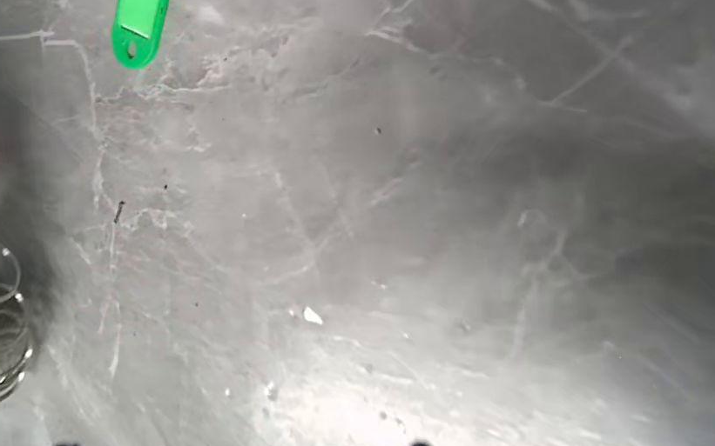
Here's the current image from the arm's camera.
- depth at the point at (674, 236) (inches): 5.3
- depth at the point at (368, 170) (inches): 6.2
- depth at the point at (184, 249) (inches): 7.5
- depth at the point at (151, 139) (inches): 7.5
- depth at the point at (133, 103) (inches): 7.5
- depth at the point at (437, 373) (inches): 6.3
